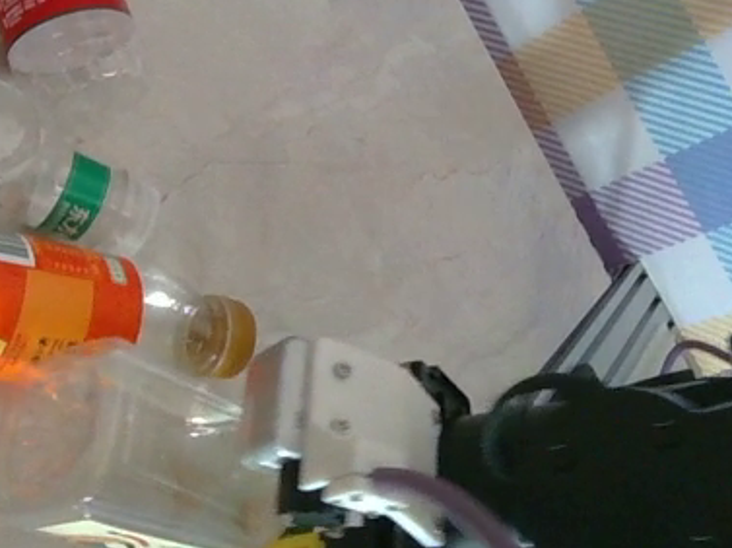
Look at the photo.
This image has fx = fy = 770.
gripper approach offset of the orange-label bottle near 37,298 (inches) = 7
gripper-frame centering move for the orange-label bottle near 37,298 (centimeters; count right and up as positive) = -12, -9
